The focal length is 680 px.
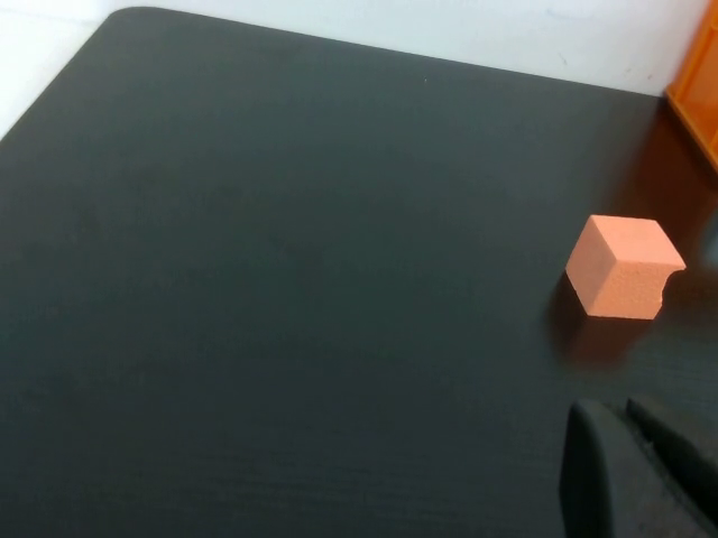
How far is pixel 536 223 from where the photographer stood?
39.8 cm

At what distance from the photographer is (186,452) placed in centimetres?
24.6

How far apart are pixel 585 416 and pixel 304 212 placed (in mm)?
282

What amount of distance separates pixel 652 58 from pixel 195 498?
1.724 ft

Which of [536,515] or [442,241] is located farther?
[442,241]

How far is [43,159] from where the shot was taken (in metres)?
0.376

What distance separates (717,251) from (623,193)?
68 mm

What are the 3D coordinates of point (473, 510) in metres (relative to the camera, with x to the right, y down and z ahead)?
(0.043, 0.084, 0.245)

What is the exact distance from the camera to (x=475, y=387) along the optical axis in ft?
0.953

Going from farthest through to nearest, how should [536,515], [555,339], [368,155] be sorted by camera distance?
[368,155] > [555,339] > [536,515]

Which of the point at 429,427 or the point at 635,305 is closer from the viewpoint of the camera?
the point at 429,427

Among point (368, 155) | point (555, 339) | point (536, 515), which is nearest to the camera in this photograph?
point (536, 515)

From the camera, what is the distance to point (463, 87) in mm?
534

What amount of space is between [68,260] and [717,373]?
0.997 ft

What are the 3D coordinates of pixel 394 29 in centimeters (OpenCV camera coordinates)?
(3.3, -20.7, 56.5)

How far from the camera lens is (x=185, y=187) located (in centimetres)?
37.5

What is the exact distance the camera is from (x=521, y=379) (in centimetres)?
29.8

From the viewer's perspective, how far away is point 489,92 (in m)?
0.533

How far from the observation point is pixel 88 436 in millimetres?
246

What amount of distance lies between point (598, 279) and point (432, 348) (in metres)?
0.094

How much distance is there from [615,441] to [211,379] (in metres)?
0.204

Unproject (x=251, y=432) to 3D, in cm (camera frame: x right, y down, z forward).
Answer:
(-3.9, 5.8, 25.7)
